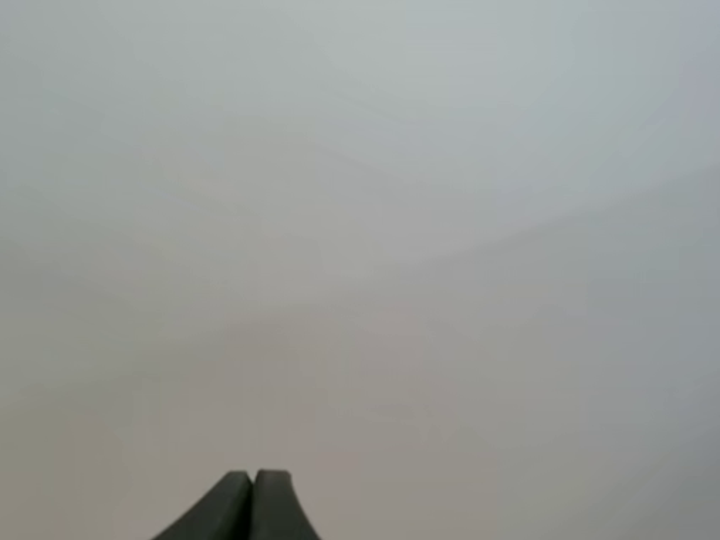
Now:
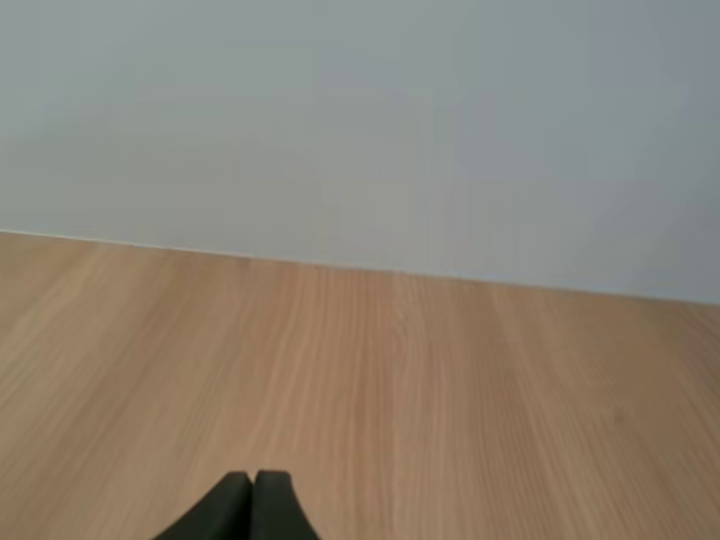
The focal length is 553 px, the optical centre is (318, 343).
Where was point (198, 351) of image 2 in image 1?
out of view
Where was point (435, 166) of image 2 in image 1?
out of view
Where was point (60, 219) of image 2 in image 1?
out of view
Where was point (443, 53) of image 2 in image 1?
[299, 481]
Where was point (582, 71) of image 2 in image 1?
[412, 520]
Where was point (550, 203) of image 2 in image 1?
out of view
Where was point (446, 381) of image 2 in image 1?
out of view
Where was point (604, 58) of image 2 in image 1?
[429, 515]
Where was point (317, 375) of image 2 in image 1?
out of view
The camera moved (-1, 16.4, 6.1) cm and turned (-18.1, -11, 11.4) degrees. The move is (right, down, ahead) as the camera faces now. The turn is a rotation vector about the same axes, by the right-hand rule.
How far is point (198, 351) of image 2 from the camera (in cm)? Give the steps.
Same point in image 1: out of view, so can't triangulate
Depth by eye ≈ 36.7 cm
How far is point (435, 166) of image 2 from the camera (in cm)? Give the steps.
Same point in image 1: out of view, so can't triangulate
Depth by eye ≈ 42.7 cm
